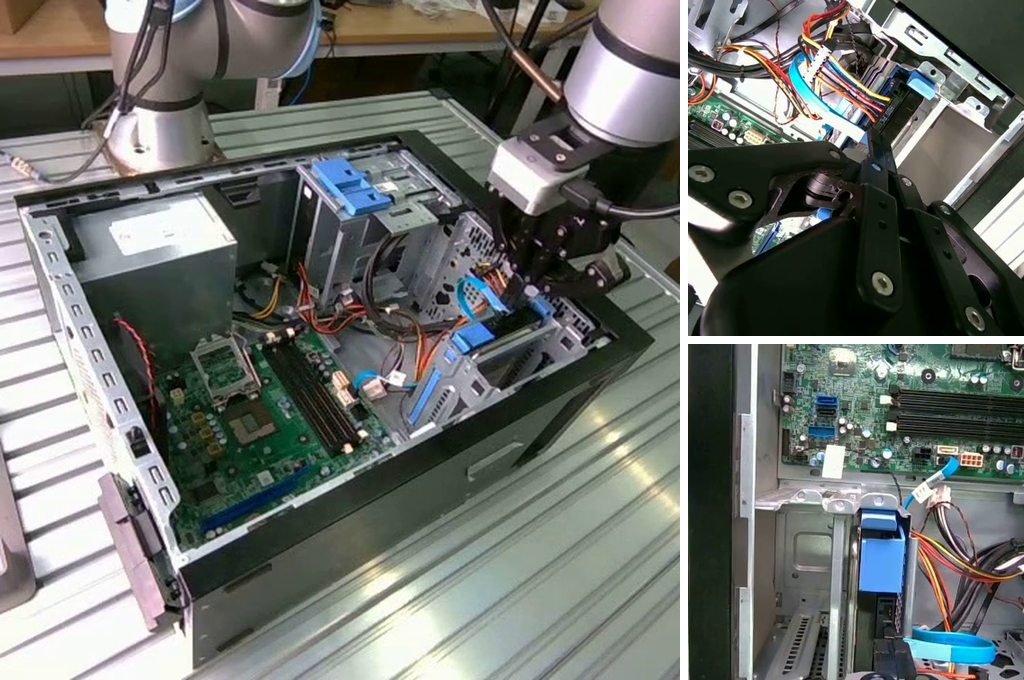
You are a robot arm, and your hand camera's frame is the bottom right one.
Depth reading at point [816, 497]?
16.8 centimetres

the camera and point [883, 406] less than 10 centimetres apart? Reply YES or NO.
NO

which is deeper point [922, 360] or point [904, 526]
Point [922, 360]

What distance separates point [922, 360] from point [904, 526]?
18.3 centimetres

